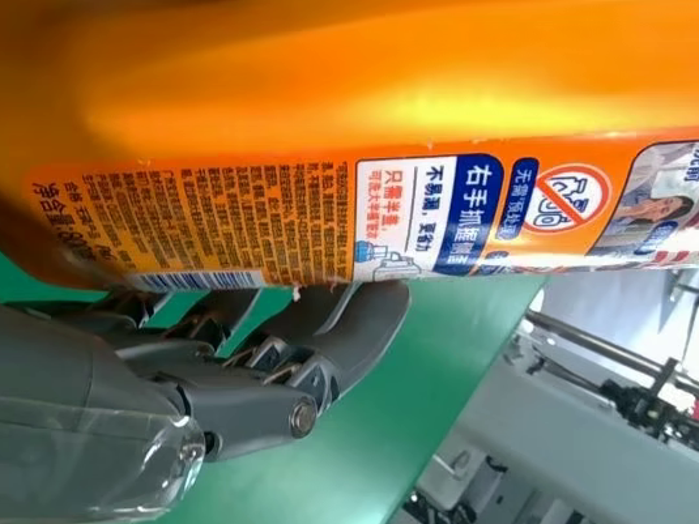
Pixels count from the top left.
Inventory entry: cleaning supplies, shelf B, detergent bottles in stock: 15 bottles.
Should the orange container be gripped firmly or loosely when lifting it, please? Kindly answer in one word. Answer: Firmly
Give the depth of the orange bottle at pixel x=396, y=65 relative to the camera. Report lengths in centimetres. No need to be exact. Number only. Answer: 9
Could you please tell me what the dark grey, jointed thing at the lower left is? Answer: It is a robotic hand with jointed fingers.
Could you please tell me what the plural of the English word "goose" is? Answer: The plural is "geese".
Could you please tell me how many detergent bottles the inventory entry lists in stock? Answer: The entry lists 15 bottles in stock.
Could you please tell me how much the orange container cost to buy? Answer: I'm sorry, but the photo doesn't show what it cost.
